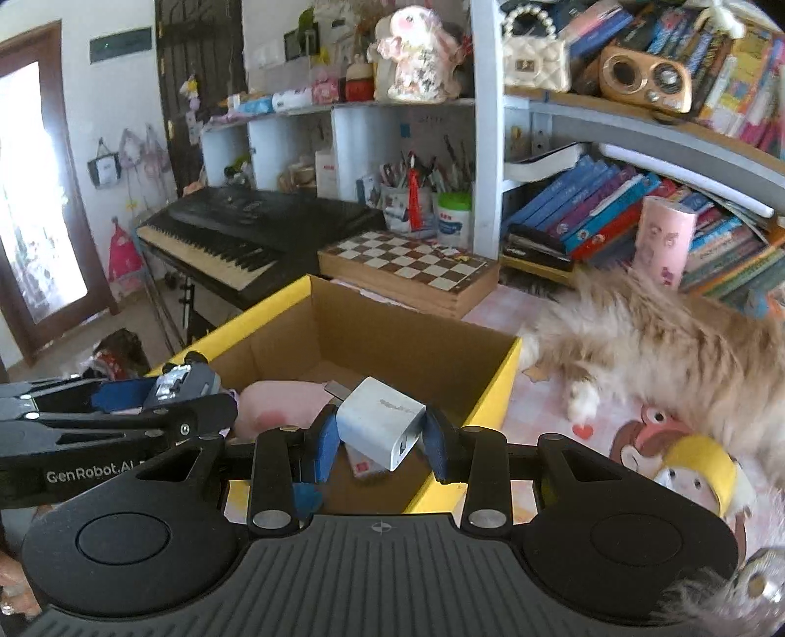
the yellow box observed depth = 43.2 cm
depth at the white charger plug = 12.2 cm
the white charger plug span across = 2.9 cm
